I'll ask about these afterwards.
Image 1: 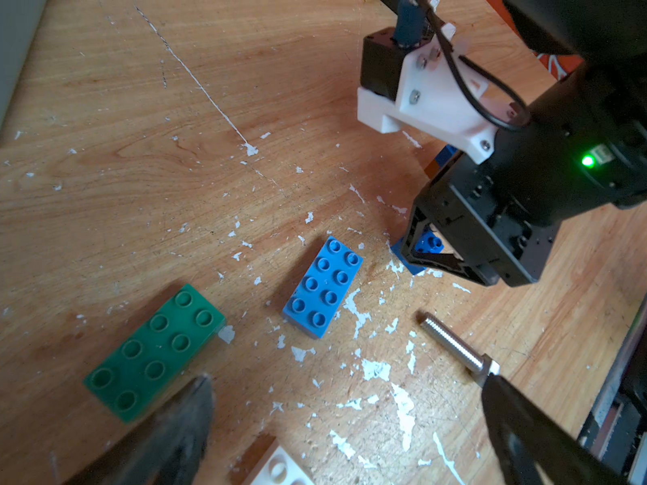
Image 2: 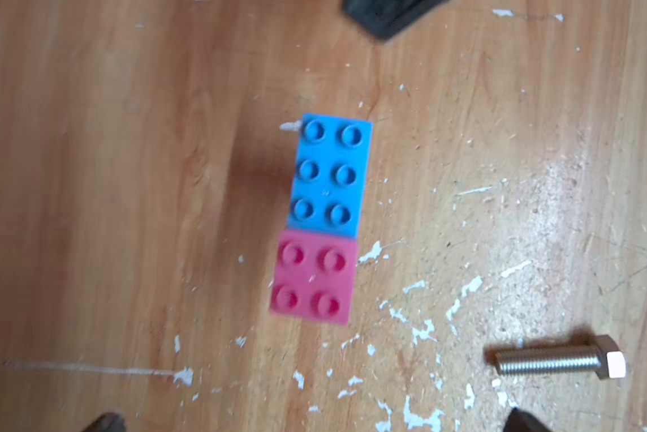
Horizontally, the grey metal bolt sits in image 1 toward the right.
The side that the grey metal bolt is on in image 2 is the right.
